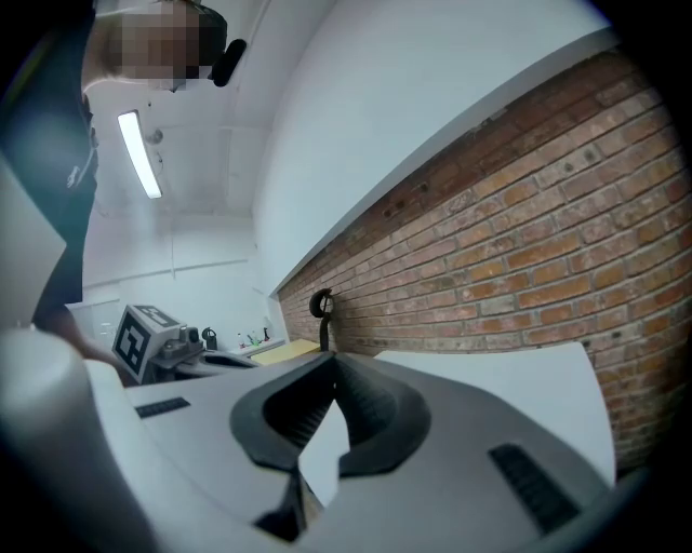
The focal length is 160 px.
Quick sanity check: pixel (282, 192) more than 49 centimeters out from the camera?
yes
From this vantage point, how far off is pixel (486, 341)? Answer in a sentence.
Seen from the camera, pixel (486, 341) lies at a depth of 41.3 centimeters.
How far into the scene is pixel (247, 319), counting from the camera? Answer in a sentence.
The depth at pixel (247, 319) is 202.3 centimeters.
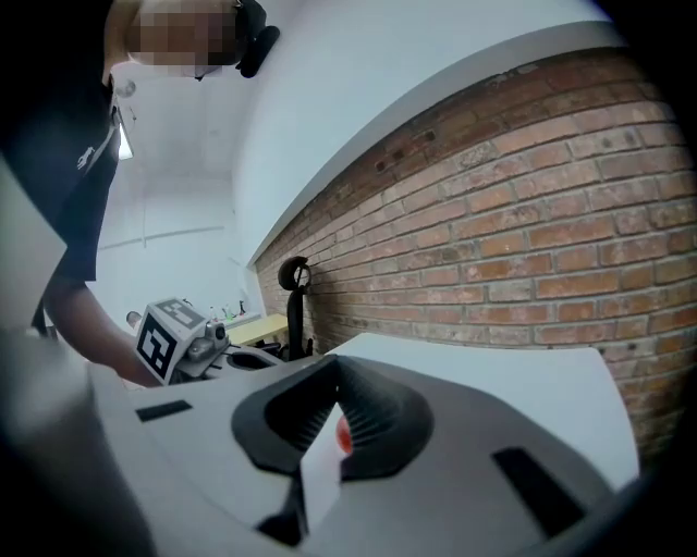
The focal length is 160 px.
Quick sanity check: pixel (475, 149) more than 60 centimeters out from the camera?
no
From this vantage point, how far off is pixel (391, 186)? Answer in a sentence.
Seen from the camera, pixel (391, 186) lies at a depth of 48.4 centimeters.
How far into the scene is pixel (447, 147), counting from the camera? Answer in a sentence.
The depth at pixel (447, 147) is 33.0 centimeters.
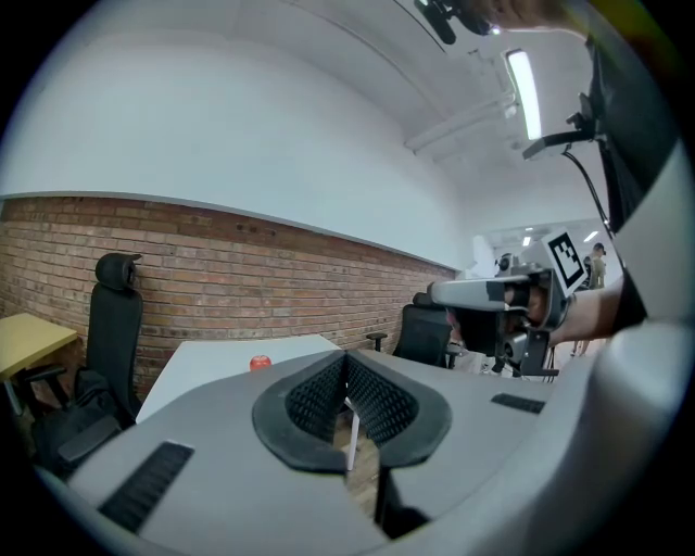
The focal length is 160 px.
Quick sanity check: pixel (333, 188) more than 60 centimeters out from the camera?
yes
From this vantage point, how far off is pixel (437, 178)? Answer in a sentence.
Seen from the camera, pixel (437, 178) lies at a depth of 214.2 centimeters.
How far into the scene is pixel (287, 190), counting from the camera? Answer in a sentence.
The depth at pixel (287, 190) is 79.4 centimeters.
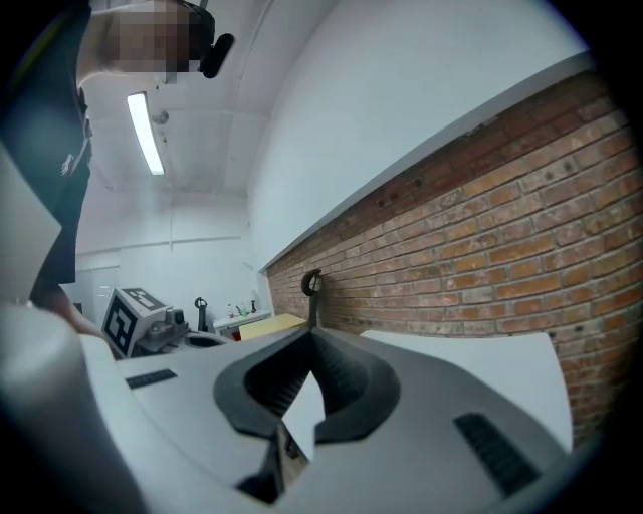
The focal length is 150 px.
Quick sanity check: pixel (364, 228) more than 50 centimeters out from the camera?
yes
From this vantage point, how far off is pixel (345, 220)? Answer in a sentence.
Seen from the camera, pixel (345, 220) lies at a depth of 85.2 centimeters.
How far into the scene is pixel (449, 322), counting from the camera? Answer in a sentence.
The depth at pixel (449, 322) is 43.8 centimeters.
